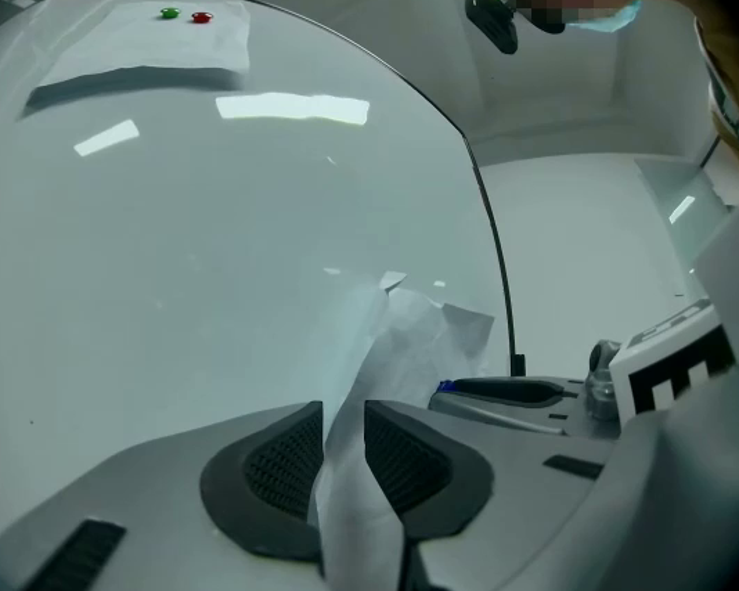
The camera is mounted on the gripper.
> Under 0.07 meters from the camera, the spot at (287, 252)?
no
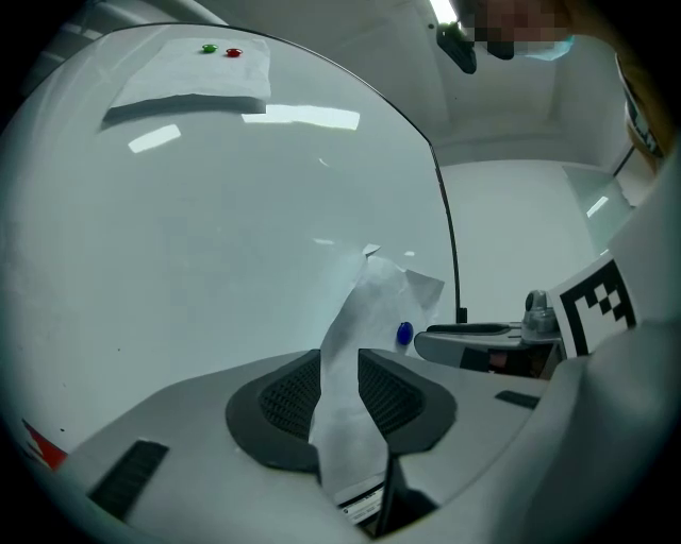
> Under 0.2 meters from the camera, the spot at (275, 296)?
yes
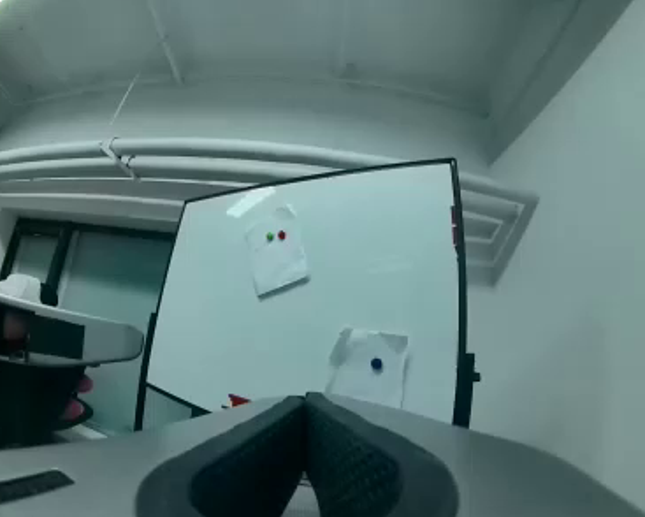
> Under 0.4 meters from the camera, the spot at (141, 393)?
no
